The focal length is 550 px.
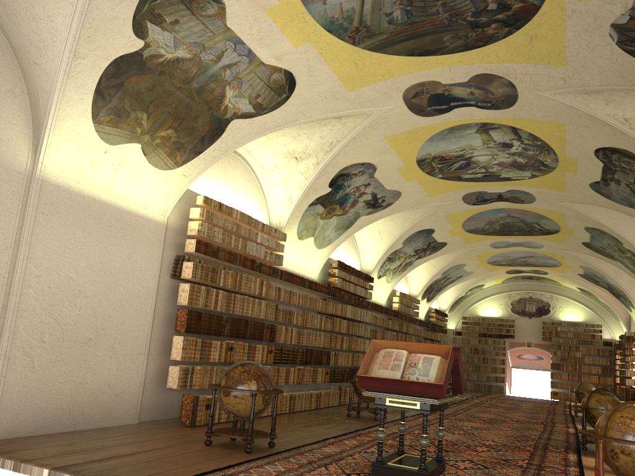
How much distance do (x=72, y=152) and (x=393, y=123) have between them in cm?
741

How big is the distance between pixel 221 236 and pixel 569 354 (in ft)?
95.0

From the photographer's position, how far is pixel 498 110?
41.1 feet

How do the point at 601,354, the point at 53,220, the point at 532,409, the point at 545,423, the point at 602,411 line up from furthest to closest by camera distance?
1. the point at 601,354
2. the point at 532,409
3. the point at 545,423
4. the point at 602,411
5. the point at 53,220

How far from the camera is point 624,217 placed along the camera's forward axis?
58.3 feet

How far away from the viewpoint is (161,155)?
10710mm

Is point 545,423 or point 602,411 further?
point 545,423

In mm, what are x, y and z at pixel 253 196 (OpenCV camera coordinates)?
(-1729, -1421, 14958)

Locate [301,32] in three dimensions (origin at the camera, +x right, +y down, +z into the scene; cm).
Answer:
(-28, -381, 968)

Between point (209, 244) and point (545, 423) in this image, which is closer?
point (209, 244)

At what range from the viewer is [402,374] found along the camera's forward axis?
25.6 ft

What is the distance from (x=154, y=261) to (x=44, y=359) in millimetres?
3002

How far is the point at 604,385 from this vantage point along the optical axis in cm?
3374

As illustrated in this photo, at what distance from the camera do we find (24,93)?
8.61 meters

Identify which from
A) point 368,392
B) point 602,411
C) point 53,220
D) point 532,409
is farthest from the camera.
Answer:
point 532,409

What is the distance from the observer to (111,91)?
9.08 metres

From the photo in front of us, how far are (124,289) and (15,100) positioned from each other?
379 cm

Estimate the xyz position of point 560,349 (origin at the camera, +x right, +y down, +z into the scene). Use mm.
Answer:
(15511, 6449, 35128)

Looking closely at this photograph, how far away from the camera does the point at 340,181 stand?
15579mm

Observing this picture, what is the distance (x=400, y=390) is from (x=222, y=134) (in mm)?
6499

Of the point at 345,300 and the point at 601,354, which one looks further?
the point at 601,354

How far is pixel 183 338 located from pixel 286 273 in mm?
4593

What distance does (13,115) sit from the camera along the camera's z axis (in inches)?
333
